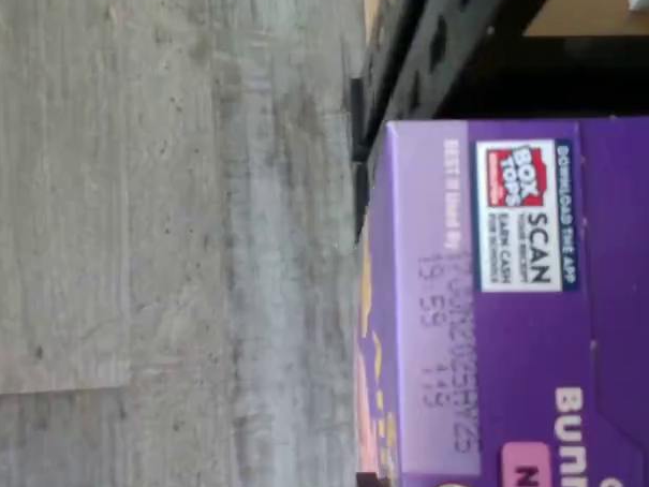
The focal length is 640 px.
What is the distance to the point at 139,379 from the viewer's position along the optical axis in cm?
39.1

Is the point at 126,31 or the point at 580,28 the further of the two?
the point at 126,31

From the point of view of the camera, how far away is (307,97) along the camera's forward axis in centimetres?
42.4

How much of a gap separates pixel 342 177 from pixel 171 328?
5.65 inches

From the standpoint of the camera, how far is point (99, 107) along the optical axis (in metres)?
0.414

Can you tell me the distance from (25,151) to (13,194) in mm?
28

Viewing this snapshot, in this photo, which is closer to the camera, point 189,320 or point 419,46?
point 419,46

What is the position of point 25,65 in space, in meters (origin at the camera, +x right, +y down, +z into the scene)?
(-0.189, -0.112, 0.415)

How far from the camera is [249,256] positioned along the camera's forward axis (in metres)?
0.407

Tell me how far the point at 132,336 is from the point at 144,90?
0.155 metres

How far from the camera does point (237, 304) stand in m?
0.402

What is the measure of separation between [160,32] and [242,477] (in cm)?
28.4

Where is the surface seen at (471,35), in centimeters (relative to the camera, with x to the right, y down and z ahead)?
(3.4, -4.8, 15.0)

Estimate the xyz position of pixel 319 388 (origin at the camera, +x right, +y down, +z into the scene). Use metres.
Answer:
(-0.003, 0.090, 0.397)

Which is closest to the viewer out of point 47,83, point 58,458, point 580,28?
point 580,28

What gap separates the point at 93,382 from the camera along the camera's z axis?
390mm

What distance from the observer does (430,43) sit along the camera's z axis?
191 millimetres

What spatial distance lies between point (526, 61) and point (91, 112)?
266 mm

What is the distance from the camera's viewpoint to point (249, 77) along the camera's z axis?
0.423m

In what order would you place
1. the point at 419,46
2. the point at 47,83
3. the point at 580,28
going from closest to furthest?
the point at 419,46, the point at 580,28, the point at 47,83

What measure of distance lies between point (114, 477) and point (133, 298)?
0.105m

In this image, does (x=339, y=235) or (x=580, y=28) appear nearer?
(x=580, y=28)

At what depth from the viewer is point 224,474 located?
38.6 cm
